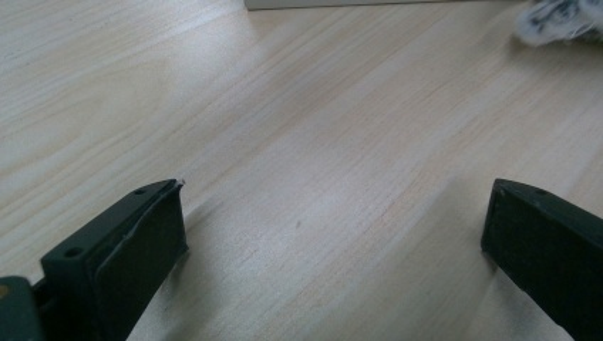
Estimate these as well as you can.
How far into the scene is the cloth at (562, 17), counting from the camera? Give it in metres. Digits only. 0.128
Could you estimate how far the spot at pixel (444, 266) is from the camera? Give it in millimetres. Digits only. 96
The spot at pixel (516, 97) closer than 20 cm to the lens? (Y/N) Y
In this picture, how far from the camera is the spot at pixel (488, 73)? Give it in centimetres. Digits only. 13.2
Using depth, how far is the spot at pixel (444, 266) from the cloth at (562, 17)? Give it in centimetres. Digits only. 11.9
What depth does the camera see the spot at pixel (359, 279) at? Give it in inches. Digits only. 3.7
